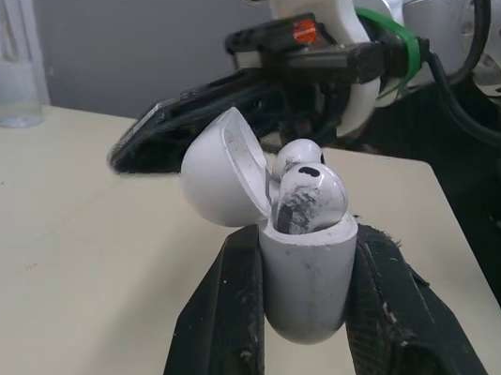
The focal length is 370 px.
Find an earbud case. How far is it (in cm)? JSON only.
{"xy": [227, 184], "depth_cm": 7.5}
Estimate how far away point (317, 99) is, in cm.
15.3
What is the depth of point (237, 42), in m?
0.149
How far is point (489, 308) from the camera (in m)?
0.287
